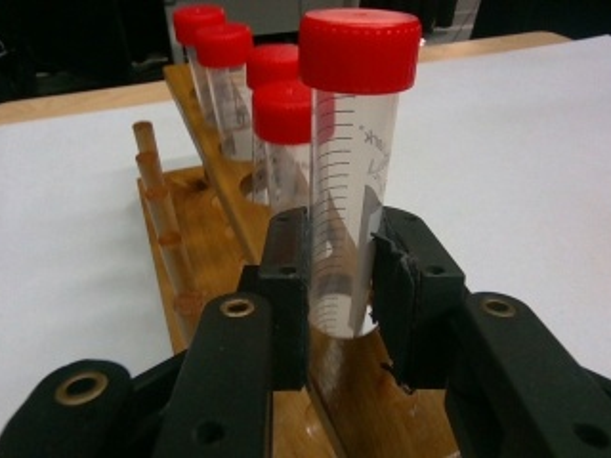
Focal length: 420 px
Guess how far point x=294, y=344 is from the lens. Use a full sentence. Answer: The distance between the camera and point x=294, y=344 comes out to 7.9 centimetres.
I'm wondering how far point x=323, y=237 is from point x=331, y=323. Use a full sentence. Answer: The real-world distance between point x=331, y=323 and point x=323, y=237 is approximately 2.1 centimetres.
distance camera point x=231, y=312
Tell me briefly. Answer: The z-distance from the camera to point x=231, y=312 is 6.9 centimetres.
What is the distance between point x=590, y=317 and point x=231, y=312, measured point to point? Tell me briefly. Answer: As the crow flies, point x=590, y=317 to point x=231, y=312 is 22.8 centimetres.
What depth would a depth sensor at the camera report for point x=33, y=58? Tell me briefly. Answer: Point x=33, y=58 appears at a camera distance of 172.9 centimetres.
